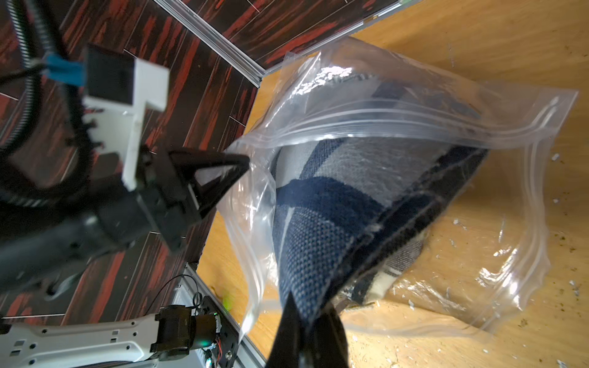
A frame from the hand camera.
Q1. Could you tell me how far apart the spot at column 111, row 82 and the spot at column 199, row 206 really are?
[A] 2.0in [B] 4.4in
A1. B

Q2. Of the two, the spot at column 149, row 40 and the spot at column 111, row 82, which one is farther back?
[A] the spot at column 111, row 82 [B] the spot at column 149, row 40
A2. B

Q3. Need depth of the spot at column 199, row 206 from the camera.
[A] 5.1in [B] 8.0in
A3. B

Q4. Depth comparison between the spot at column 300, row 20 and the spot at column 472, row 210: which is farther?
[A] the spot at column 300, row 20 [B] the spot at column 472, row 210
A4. A

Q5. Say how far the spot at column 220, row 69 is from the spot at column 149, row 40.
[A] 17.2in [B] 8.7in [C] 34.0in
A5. B

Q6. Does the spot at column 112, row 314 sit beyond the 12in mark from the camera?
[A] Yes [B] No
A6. A

